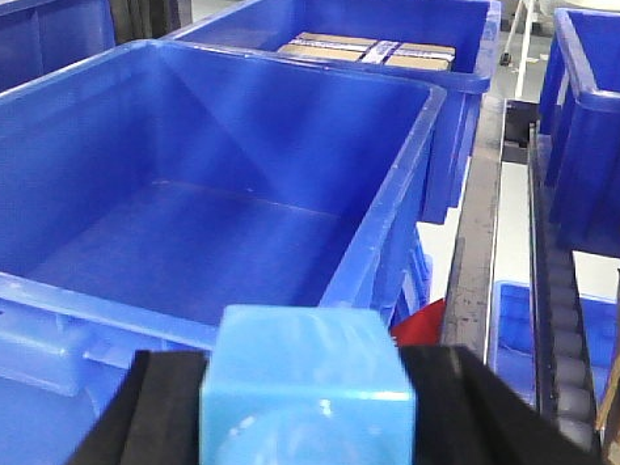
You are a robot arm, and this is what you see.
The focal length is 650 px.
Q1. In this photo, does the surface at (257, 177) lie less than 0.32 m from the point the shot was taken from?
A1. No

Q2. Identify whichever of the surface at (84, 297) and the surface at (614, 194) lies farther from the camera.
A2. The surface at (614, 194)

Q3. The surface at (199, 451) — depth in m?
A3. 0.091 m

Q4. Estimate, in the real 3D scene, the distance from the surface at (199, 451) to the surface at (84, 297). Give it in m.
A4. 0.213 m

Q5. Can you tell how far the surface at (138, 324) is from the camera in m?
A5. 0.272 m

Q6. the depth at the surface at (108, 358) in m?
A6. 0.290 m

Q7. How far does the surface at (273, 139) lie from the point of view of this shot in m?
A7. 0.699 m

